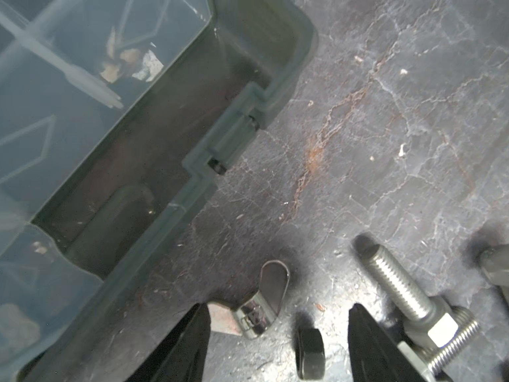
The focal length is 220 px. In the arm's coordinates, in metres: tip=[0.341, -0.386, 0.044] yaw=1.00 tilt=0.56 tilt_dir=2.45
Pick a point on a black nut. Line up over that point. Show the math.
Black nut: pixel (310, 350)
Spot straight below the gripper: (270, 292)
Error right in the picture ≈ 0.019 m
Error up in the picture ≈ -0.020 m
Picture right, in the arm's axes = (cos(yaw), sin(yaw)) = (cos(1.00), sin(1.00)) = (0.540, 0.841)
Picture up, in the arm's axes = (-sin(yaw), cos(yaw)) = (-0.841, 0.540)
Move = error right · picture right + error up · picture up = 0.019 · (0.540, 0.841) + (-0.020) · (-0.841, 0.540) = (0.027, 0.005) m
New position = tip + move = (0.341, -0.386) + (0.027, 0.005) = (0.368, -0.381) m
Length of the move = √(0.027² + 0.005²) = 0.027 m
Lined up already (within 0.02 m)? 0.027 ≥ 0.02, so no
